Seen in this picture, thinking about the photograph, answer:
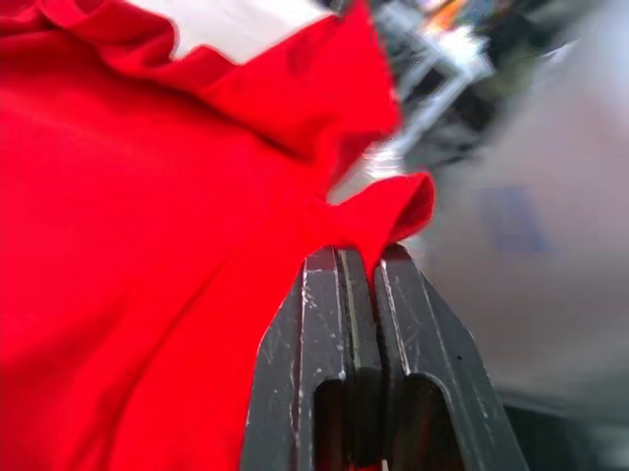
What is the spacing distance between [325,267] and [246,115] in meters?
0.182

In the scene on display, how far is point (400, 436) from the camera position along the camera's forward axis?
0.060 metres

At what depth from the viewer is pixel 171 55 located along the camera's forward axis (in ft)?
0.841

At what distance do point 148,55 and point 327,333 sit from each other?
23.8 centimetres

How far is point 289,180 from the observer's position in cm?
22.4

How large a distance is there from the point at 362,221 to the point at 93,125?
0.617ft

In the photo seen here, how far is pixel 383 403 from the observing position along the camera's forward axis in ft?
0.193

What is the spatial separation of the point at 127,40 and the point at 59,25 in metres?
0.035

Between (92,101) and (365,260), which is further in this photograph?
(92,101)

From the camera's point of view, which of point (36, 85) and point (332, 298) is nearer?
point (332, 298)

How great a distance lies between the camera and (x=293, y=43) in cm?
24.3

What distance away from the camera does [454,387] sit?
55 millimetres

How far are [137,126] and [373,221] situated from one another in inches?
7.31

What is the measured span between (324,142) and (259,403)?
19.0cm

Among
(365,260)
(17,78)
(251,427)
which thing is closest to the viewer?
(251,427)

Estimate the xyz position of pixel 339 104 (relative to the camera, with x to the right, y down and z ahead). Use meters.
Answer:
(0.014, -0.076, 0.226)

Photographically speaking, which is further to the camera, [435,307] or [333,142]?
[333,142]

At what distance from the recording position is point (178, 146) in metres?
0.219

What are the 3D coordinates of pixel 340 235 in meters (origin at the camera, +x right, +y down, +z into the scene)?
(0.006, 0.000, 0.085)

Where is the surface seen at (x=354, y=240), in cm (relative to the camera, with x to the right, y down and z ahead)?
(0.8, 0.1, 8.2)

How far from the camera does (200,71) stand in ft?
0.762

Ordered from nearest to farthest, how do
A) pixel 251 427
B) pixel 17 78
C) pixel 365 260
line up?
pixel 251 427
pixel 365 260
pixel 17 78

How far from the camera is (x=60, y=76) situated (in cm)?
21.9
